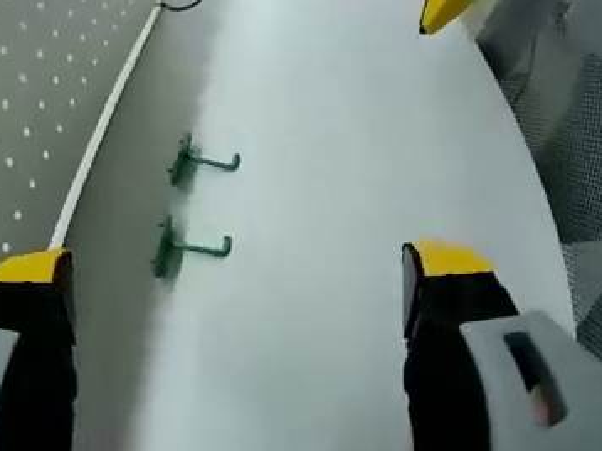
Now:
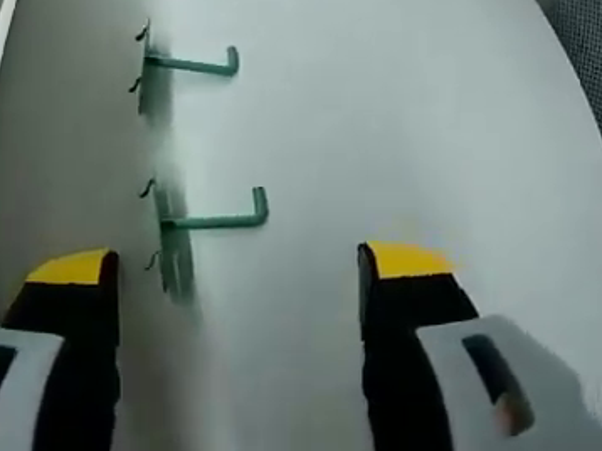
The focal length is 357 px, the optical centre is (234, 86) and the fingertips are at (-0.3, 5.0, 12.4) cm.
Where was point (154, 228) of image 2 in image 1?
[161, 245]
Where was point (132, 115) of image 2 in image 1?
[167, 186]
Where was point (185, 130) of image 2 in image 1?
[198, 202]
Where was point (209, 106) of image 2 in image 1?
[215, 187]
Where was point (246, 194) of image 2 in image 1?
[220, 237]
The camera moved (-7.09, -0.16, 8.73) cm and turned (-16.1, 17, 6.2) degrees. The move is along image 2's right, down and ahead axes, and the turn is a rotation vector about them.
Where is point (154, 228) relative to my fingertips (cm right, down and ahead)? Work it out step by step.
Match in image 1: (161, 245)
Lens distortion: large, but it has little effect on this depth
Corrected for the turn = (161, 245) rotated by (16.1, -17, -6.2) degrees = (65, 158)
Disparity in x = 65 - 154 = -89 px
Pixels from centre = 65 - 234 = -169 px
Depth = (focal length * move right - pixels from centre * move ahead) / disparity = (357 * (-7.09) - (-169) * 8.73) / (-89) = (-2531.13 - (-1475.37)) / (-89) = -1055.76 / (-89) = 11.9 cm
Right of the camera ~ -2.9 cm
Down from the camera ~ 5.1 cm
Offset = (right, down, depth) - fingertips = (-2.9, 5.1, 11.9) - (-0.3, 5.0, 12.4) = (-2.6, 0.1, -0.5) cm
Between the fingers? maybe
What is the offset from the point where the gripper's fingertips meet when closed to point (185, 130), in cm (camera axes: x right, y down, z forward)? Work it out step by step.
Match in image 1: (198, 202)
Lens distortion: small
Corrected for the turn = (198, 202) rotated by (16.1, -17, -6.2) degrees = (97, 111)
Disparity in x = 97 - 185 = -88 px
Pixels from centre = 97 - 234 = -137 px
Depth = (focal length * move right - pixels from centre * move ahead) / disparity = (357 * (-7.09) - (-137) * 8.73) / (-88) = (-2531.13 - (-1196.01)) / (-88) = -1335.12 / (-88) = 15.2 cm
Right of the camera = (x - centre x) * depth / focal length = (185 - 234) * 15.2 / 357 = -2.1 cm
Down from the camera = (y - centre y) * depth / focal length = (130 - 86) * 15.2 / 357 = 1.9 cm
Offset = (right, down, depth) - fingertips = (-2.1, 1.9, 15.2) - (-0.3, 5.0, 12.4) = (-1.8, -3.1, 2.8) cm
Between the fingers? no
